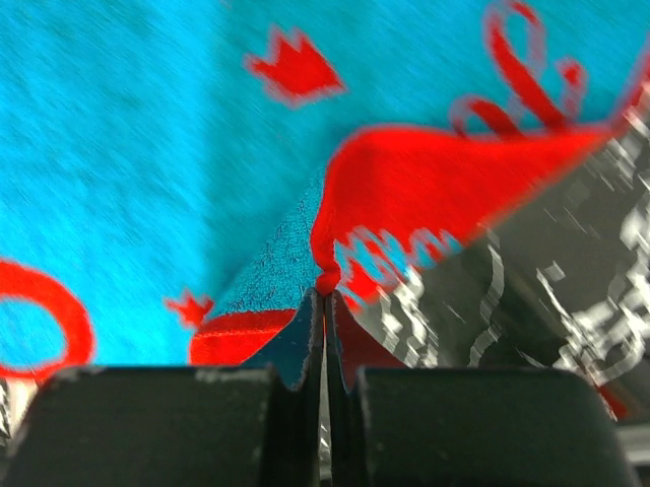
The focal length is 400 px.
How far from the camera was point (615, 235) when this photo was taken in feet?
0.636

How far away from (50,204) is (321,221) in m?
0.114

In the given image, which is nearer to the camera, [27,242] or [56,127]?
[56,127]

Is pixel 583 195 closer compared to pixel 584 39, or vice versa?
pixel 584 39

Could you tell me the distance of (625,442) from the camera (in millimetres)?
270

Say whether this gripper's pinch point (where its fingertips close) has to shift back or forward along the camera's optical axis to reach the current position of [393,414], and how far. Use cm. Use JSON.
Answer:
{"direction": "back", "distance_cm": 11.8}

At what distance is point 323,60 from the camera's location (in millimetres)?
149

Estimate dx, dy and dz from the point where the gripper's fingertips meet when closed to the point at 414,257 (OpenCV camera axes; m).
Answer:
(0.043, -0.015, 0.042)

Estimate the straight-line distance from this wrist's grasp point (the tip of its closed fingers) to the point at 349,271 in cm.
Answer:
4.5

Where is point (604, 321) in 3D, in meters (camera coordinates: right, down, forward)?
(0.154, 0.041, 0.219)

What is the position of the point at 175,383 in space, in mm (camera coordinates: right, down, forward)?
(-13, 11, 33)

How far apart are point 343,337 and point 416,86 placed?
0.108 meters

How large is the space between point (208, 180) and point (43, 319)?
11.2 centimetres

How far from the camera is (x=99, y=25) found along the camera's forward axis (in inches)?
5.44

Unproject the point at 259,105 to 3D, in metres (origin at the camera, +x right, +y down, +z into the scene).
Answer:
(-0.027, -0.056, 0.154)

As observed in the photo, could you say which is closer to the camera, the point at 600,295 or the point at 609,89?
the point at 609,89

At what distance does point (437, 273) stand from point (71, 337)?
18.5 centimetres

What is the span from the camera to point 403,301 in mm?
204

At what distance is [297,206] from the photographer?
173mm

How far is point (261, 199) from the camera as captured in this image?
0.172 meters

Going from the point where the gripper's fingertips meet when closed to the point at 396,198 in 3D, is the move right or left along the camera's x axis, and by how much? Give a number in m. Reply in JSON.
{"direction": "right", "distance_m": 0.032}

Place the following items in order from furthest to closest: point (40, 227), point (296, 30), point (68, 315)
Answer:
point (68, 315) → point (40, 227) → point (296, 30)

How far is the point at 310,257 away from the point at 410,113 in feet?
0.235

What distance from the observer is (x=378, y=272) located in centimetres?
19.4

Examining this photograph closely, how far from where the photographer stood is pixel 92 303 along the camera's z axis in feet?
0.621

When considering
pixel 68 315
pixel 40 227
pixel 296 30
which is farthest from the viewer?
pixel 68 315

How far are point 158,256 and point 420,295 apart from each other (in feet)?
0.419
